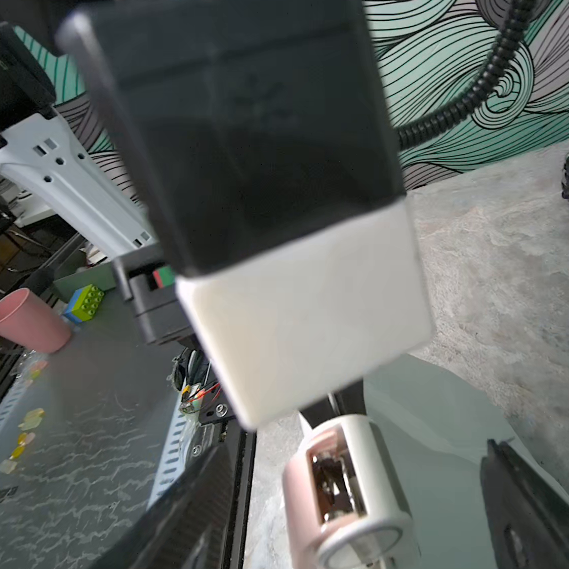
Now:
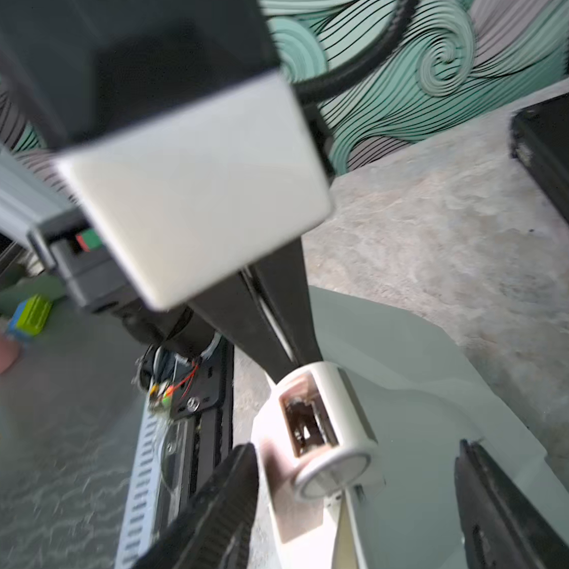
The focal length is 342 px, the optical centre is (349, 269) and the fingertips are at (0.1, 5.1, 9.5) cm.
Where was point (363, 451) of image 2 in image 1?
[395, 524]
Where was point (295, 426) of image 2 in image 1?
[323, 480]
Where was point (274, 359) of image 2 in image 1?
[313, 407]
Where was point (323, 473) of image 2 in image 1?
[350, 545]
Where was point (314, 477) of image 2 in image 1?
[340, 548]
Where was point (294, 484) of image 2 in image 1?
[318, 553]
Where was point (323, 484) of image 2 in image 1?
[350, 555]
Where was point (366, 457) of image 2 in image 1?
[397, 530]
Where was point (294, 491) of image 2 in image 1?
[318, 561]
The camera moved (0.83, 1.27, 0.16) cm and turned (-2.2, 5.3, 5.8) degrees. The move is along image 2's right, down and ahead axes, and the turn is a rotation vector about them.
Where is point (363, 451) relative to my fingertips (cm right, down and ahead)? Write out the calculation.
In image 1: (395, 524)
Lens distortion: small, but non-square pixels can throw off triangulation
Depth by eye: about 9.9 cm
Right of the camera: about 0.4 cm
Down from the camera: about 4.9 cm
From the fingertips = (right, down, depth) - fingertips = (0.4, 4.9, 9.9) - (0.1, 5.1, 9.5) = (0.3, -0.2, 0.4) cm
Between the fingers? yes
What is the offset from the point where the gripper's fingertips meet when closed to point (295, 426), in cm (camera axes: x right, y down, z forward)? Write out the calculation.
In image 1: (323, 480)
Lens distortion: small
Without the rotation = (323, 480) rotated by (2.2, -5.3, -5.8) degrees = (312, 467)
Parallax in y = 467 - 426 = 41 px
Pixels from centre = 467 - 269 = 198 px
Depth = (focal length * move down - pixels from centre * move ahead) / parallax = (342 * 1.27 - 198 * 0.16) / 41 = (434.34 - 31.68) / 41 = 402.66 / 41 = 9.8 cm
Right of the camera: about -1.5 cm
Down from the camera: about 4.2 cm
From the fingertips = (right, down, depth) - fingertips = (-1.5, 4.2, 9.8) - (0.1, 5.1, 9.5) = (-1.6, -0.9, 0.3) cm
Between the fingers? maybe
